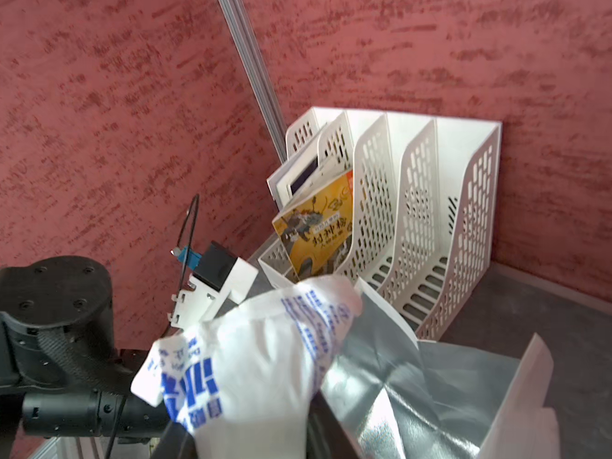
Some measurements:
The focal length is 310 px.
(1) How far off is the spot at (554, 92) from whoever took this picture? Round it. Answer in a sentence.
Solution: The image puts the spot at (554, 92) at a depth of 41 centimetres.
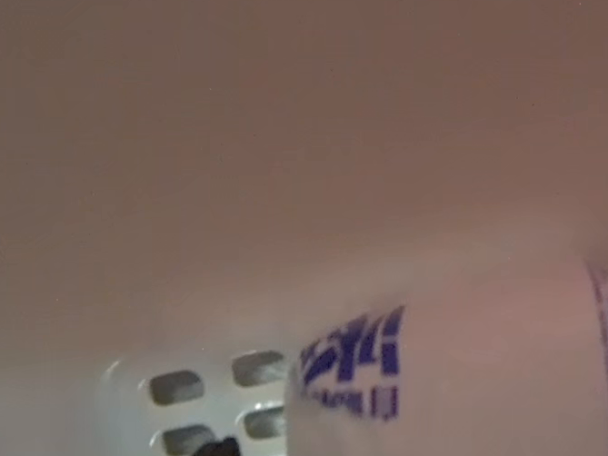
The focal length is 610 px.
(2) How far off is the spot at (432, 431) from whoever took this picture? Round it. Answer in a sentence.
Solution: The image puts the spot at (432, 431) at a depth of 8 centimetres.
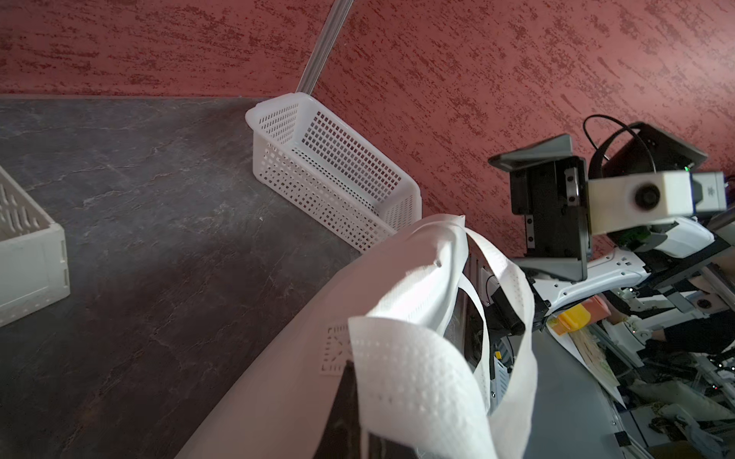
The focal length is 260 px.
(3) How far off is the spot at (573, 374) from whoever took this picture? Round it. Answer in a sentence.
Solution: The image puts the spot at (573, 374) at a depth of 73 centimetres.
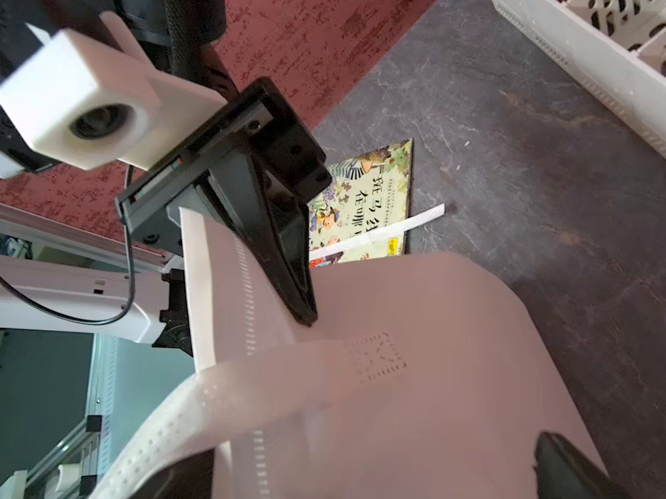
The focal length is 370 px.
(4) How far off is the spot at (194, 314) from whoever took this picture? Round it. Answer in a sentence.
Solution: The image puts the spot at (194, 314) at a depth of 15 centimetres.
